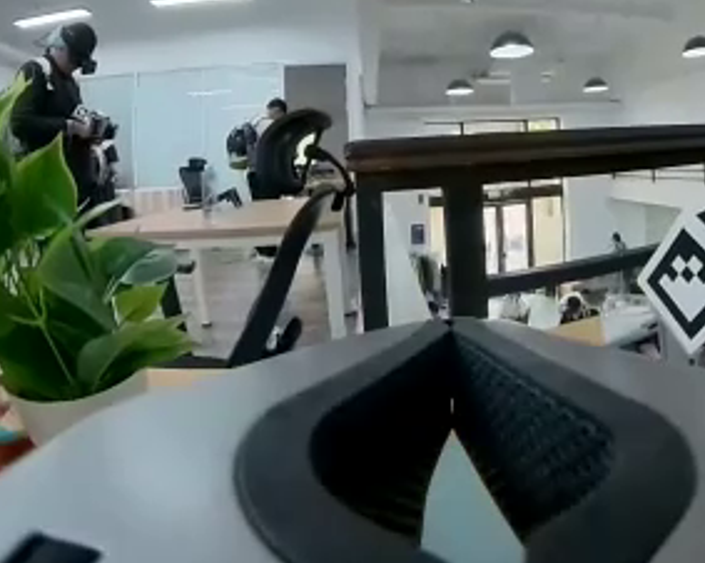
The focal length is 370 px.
depth gap point (x=534, y=61) vs point (x=330, y=143) = 1.20 m
camera range to point (x=651, y=85) = 5.40 m
3D distance between point (x=651, y=85) and point (x=330, y=143) = 6.74 m
point (x=424, y=103) z-depth = 7.19 m
point (x=369, y=257) z-depth = 0.60 m
real distance point (x=369, y=257) to point (x=534, y=61) = 8.60 m
